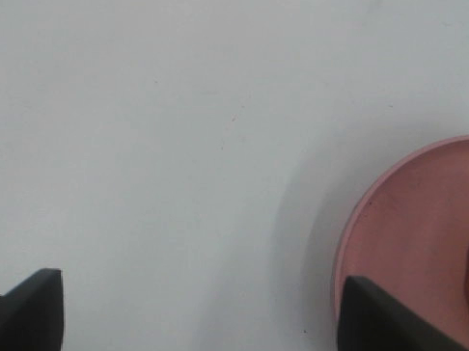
### Left or right: which way must the jaws travel to line up with the pink plate near (420, 229)?
Easy: right.

### What advance is still needed to bring the fingertips level with the pink plate near (420, 229)?
6.9 inches in the pointing direction.

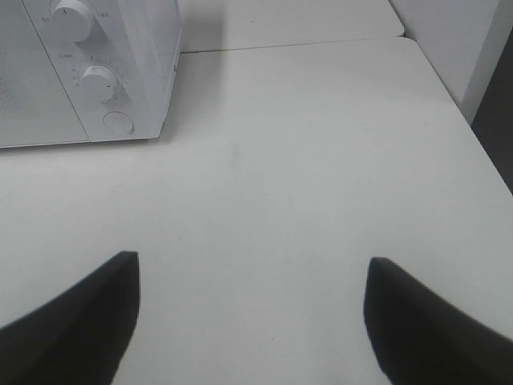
### Left or right: which way must the jaws travel to line up with the microwave near (81, 72)?
Easy: left.

### What advance is still needed to bring the fingertips level with the microwave near (81, 72)?
14.7 inches in the pointing direction.

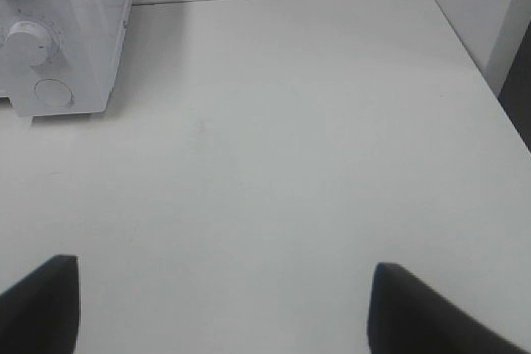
### Left or right: which way must the jaws travel to line up with the microwave near (59, 9)?
Easy: left.

### What advance is still needed to bring the fingertips level with the microwave near (59, 9)?
14.4 inches in the pointing direction.

